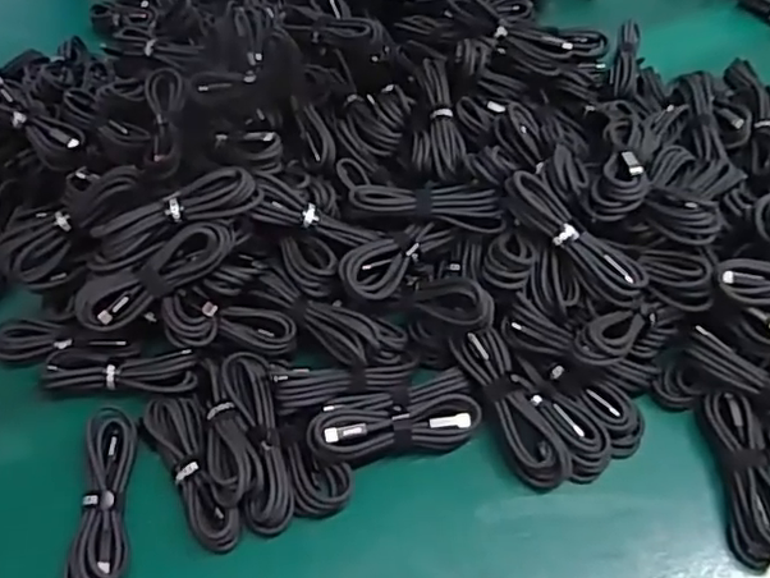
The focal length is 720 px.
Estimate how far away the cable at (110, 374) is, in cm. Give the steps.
Edges: (42, 370), (198, 372)
True size: about 10.7 cm
Apparent size = sqrt((198 - 42)^2 + (372 - 370)^2) = 156 px
Depth = focal length * true size / apparent size = 720 * 10.7 / 156 = 49.4 cm
